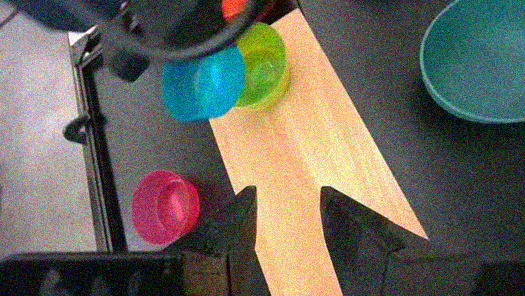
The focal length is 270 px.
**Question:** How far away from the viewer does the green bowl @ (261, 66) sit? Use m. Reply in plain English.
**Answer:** Estimated at 0.391 metres.

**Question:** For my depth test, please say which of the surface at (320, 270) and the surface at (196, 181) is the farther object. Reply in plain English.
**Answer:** The surface at (196, 181).

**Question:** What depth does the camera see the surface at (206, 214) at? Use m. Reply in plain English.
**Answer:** It's 0.438 metres away.

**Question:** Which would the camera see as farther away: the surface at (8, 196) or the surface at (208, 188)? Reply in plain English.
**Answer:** Looks like the surface at (8, 196).

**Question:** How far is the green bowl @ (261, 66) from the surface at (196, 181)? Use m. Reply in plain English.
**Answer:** Roughly 0.222 metres in a straight line.

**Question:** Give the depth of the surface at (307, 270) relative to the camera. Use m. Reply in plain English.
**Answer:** Maybe 0.333 metres.

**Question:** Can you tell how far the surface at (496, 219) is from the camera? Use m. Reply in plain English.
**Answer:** Depth: 0.302 metres.

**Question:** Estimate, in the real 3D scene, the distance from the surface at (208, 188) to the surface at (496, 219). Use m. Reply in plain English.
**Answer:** About 0.388 metres, straight-line.

